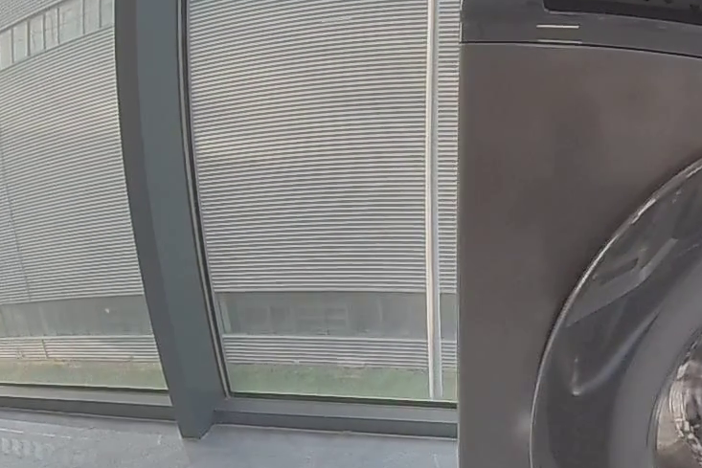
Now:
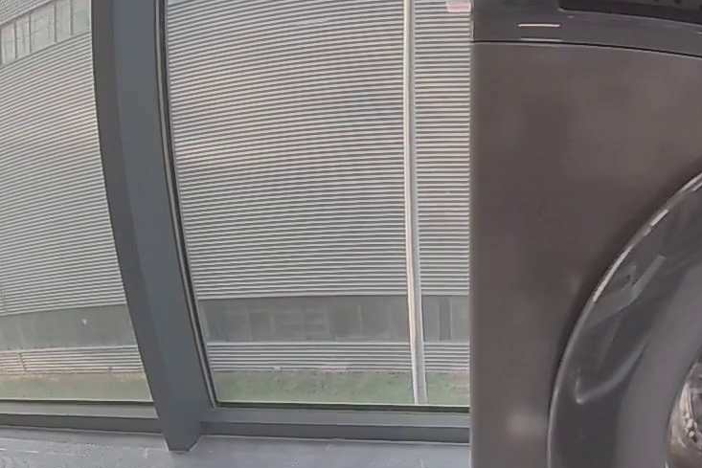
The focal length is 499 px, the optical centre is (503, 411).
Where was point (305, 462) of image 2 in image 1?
[316, 453]
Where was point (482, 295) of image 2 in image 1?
[467, 292]
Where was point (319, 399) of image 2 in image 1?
[332, 392]
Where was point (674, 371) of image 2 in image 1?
[661, 371]
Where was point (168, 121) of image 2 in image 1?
[190, 115]
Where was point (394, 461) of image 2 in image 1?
[402, 455]
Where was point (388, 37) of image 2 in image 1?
[413, 34]
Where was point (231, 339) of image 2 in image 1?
[251, 332]
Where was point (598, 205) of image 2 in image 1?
[584, 203]
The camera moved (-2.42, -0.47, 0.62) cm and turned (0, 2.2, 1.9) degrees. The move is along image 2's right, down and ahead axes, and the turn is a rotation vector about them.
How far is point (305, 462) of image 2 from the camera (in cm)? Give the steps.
In image 1: (316, 453)
Lens distortion: too large to triangulate
Depth by eye ≈ 110.9 cm
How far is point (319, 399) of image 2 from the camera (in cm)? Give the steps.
In image 1: (332, 392)
Lens distortion: small
With the camera's turn undone = (332, 392) rotated by (0, -2.2, -1.9) degrees = (310, 398)
Disparity in x = 310 − 319 = -9 px, too small to triangulate
Depth by eye ≈ 123.1 cm
